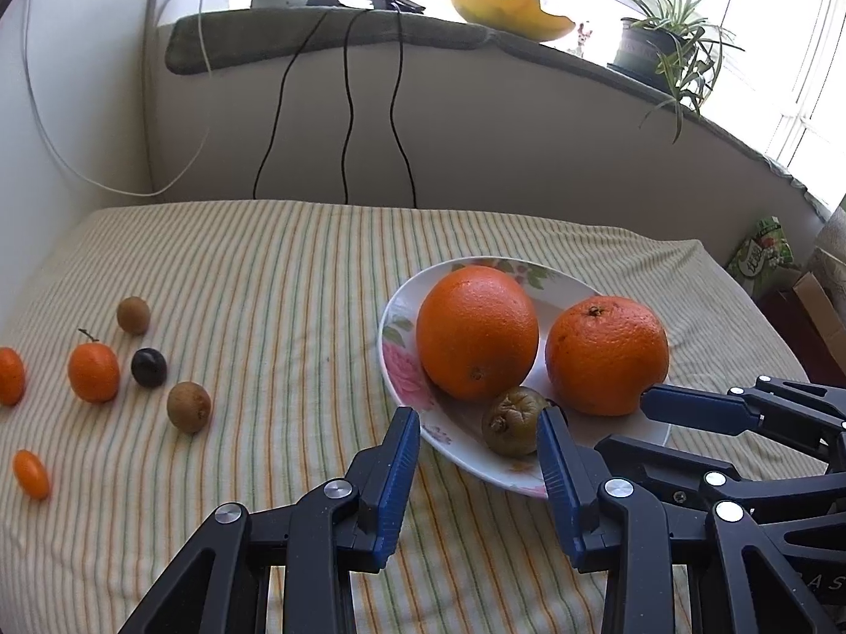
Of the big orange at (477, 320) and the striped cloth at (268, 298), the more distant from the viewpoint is the striped cloth.
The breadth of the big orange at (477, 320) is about 6.0 cm.
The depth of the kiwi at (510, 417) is 16.2 cm.
